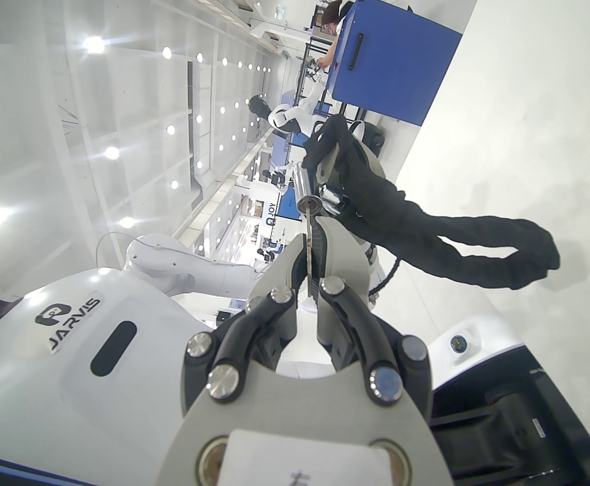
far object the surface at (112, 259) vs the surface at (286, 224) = surface at (286, 224)
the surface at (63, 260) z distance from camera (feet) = 9.2
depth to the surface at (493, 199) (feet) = 1.1
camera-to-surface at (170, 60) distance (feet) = 12.2
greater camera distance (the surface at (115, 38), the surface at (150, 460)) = surface at (115, 38)
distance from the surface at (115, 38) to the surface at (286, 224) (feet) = 13.1
